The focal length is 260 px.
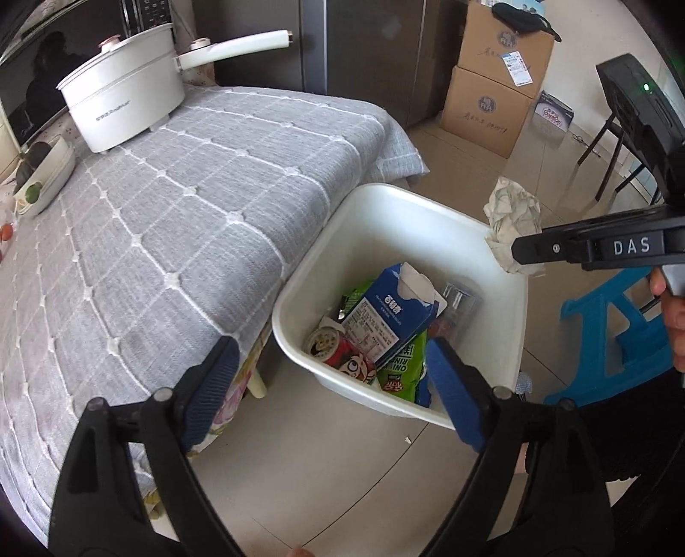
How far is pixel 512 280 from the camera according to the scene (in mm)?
248

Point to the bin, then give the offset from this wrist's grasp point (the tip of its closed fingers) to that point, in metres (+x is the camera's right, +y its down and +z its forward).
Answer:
[427, 210], offset (0.112, -0.104, 0.156)

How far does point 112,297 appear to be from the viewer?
0.518ft

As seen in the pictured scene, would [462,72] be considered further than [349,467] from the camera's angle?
Yes

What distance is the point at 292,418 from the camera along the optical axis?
38.1 cm

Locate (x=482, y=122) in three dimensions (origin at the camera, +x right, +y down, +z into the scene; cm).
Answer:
(58.5, -57.1, 78.0)

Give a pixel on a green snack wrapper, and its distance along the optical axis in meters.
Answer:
(402, 364), 0.324 meters

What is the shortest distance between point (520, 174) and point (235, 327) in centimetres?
109.2

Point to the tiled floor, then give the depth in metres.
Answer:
[343,484], 0.322 metres

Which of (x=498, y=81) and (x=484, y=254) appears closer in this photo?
(x=484, y=254)

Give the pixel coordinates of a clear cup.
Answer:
(460, 302)

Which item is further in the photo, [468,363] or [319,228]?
[468,363]

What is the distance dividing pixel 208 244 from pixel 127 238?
3.94 inches

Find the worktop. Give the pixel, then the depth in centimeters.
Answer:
(171, 214), 20.4 centimeters

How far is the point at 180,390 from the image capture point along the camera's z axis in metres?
0.07

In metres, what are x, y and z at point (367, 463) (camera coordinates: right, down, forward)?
(0.059, 0.315, 0.343)

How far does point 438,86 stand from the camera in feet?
2.62

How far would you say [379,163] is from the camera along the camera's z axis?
1.049ft

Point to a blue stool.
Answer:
[616,339]

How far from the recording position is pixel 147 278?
16.8cm

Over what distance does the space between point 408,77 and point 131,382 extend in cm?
89.7

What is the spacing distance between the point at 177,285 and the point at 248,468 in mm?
358

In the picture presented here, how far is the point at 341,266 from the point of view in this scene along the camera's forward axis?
0.33 m
